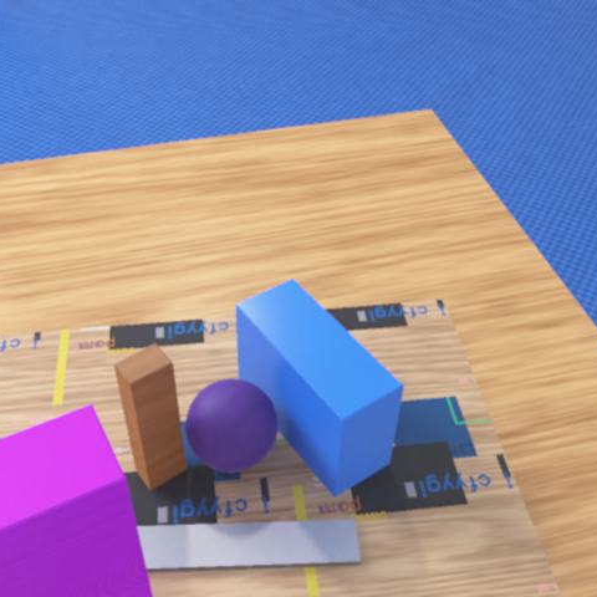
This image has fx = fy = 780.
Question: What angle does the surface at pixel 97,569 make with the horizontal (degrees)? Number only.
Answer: 90

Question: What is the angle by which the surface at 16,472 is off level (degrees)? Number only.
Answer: 0

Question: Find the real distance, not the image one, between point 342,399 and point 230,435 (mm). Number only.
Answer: 70

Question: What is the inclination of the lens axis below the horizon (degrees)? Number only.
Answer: 44

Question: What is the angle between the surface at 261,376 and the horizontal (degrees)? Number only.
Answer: 90

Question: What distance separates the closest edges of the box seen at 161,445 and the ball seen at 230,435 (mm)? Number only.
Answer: 3

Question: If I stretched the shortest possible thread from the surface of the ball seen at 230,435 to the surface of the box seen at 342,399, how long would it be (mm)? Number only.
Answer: 5

